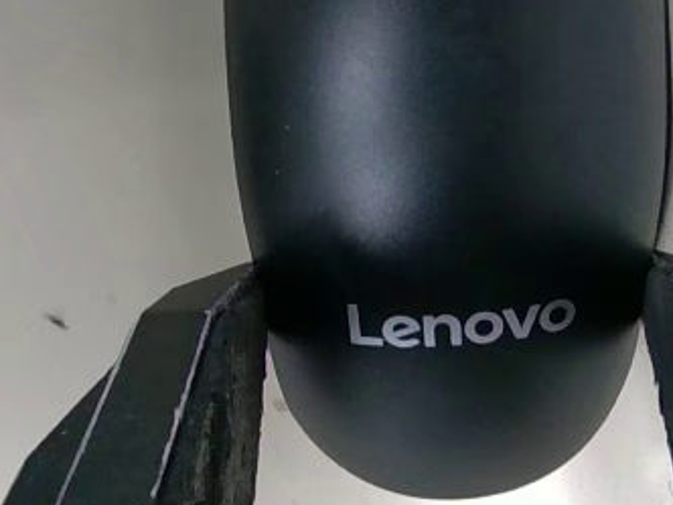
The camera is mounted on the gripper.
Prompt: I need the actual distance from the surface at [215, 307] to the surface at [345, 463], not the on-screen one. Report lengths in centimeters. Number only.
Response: 3.2

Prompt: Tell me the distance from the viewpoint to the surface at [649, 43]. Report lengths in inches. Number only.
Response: 3.6

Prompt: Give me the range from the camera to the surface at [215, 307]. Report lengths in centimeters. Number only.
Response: 8.1

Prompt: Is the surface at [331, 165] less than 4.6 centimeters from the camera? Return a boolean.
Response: False

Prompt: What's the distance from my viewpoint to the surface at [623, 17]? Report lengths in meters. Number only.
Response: 0.087

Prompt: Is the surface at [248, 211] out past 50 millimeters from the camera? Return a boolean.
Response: True

